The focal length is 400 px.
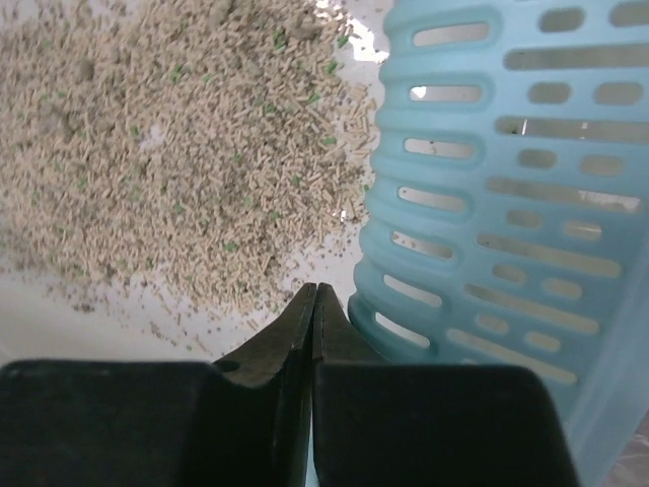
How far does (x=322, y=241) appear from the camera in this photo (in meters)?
0.218

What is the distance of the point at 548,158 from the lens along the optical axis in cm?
8.5

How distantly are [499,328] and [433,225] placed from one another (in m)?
0.030

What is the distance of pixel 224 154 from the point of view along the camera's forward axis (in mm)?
217

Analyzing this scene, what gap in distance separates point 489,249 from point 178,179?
0.189 meters

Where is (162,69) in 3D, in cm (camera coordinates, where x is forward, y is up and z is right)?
(21.5, 9.4, -9.2)

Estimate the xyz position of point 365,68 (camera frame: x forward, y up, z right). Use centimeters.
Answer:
(18.7, 8.1, 1.6)

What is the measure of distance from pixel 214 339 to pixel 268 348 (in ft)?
0.637

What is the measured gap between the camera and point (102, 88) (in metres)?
0.229

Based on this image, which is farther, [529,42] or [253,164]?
[253,164]

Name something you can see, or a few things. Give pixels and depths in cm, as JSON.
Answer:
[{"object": "litter", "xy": [172, 152], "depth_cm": 22.7}]

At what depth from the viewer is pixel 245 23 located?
194mm

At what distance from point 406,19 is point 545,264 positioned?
6.9 cm

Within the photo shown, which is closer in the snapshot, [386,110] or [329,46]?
[386,110]

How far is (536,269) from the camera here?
0.300ft

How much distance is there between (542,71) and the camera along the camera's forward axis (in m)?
0.082

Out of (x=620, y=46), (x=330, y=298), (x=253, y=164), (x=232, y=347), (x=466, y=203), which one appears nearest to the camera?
(x=620, y=46)

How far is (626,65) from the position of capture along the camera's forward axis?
0.244 ft
